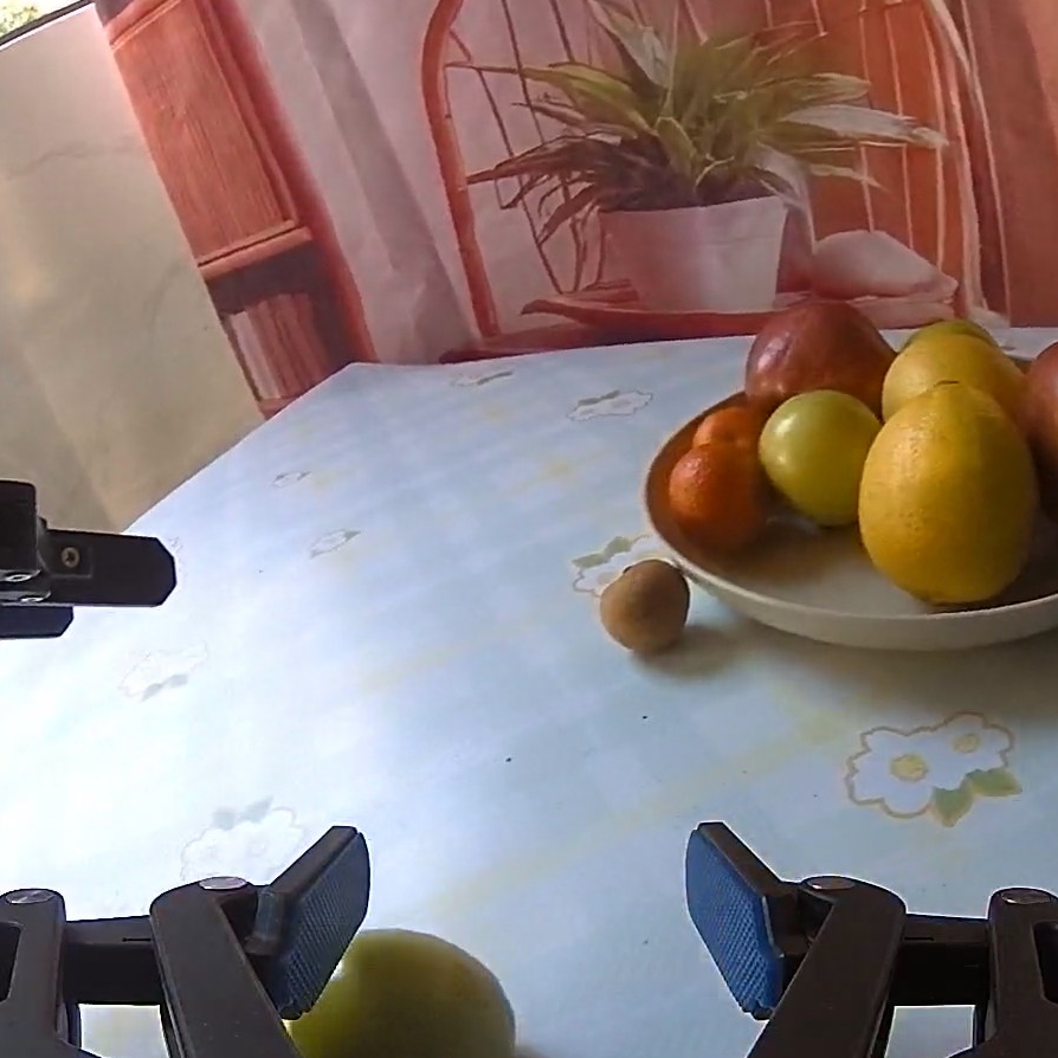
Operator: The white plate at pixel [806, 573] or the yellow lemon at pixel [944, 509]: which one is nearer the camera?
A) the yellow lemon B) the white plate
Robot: A)
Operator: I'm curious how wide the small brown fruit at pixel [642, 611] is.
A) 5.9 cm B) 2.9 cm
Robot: B)
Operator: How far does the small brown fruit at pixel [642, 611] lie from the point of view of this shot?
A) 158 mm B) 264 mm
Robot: B)
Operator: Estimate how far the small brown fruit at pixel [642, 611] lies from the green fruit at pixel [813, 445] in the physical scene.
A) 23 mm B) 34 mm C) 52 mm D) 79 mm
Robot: D)
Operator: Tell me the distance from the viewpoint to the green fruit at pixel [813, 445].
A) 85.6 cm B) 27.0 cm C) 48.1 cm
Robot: B)
